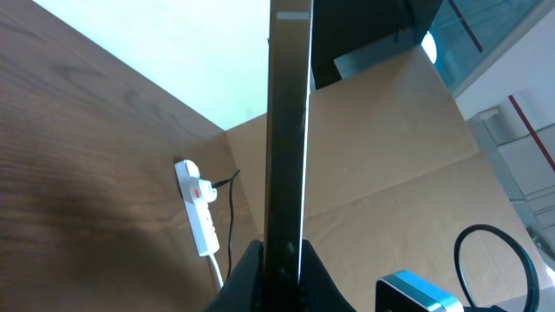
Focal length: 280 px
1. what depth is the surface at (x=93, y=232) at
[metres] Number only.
0.348
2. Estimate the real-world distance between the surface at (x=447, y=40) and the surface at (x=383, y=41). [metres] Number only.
2.536
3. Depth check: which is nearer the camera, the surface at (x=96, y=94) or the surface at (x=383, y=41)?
surface at (x=96, y=94)
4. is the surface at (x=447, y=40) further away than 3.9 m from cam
No
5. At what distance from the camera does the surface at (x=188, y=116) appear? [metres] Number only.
0.790
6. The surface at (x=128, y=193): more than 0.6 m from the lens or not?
No
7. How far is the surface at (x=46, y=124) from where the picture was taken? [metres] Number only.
0.342
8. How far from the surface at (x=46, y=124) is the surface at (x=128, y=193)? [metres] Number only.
0.145
